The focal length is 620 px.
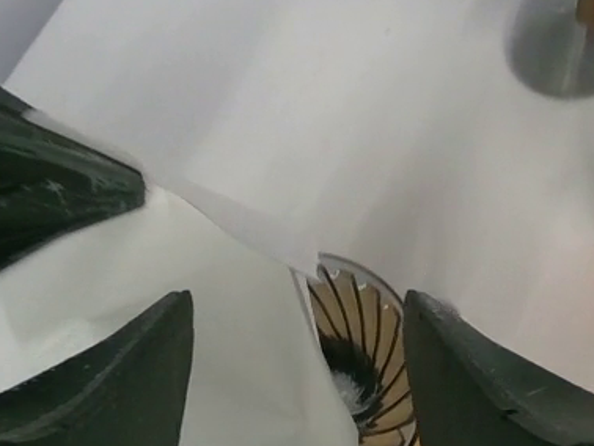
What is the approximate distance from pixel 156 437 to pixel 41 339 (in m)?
0.083

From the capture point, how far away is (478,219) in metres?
0.426

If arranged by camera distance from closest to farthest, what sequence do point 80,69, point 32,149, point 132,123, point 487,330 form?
point 32,149 < point 487,330 < point 132,123 < point 80,69

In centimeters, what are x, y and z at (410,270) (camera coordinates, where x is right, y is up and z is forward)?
(7.9, -3.3, 42.4)

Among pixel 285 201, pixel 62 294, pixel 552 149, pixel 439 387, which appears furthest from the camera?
pixel 285 201

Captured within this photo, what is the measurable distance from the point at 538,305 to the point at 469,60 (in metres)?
0.199

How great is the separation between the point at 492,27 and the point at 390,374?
0.319 meters

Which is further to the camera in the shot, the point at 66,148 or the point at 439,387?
the point at 66,148

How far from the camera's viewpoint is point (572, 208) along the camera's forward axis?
411 millimetres

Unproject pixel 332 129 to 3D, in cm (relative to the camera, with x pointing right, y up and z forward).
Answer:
(2.8, 7.3, 48.6)

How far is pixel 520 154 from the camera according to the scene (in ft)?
1.431

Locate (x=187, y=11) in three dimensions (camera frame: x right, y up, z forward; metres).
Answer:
(-0.102, 0.198, 0.580)

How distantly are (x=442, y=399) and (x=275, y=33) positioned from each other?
1.560ft

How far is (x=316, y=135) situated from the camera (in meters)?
0.488

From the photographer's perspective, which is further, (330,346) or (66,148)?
(330,346)

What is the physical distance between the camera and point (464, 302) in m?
0.406

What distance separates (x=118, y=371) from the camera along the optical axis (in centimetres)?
9.5

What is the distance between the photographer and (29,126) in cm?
15.8

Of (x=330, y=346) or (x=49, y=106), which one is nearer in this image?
(x=330, y=346)

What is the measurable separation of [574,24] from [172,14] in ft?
1.183

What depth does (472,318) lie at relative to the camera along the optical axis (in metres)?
0.401

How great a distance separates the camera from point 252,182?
0.487 meters

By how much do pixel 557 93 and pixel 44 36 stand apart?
1.596 ft
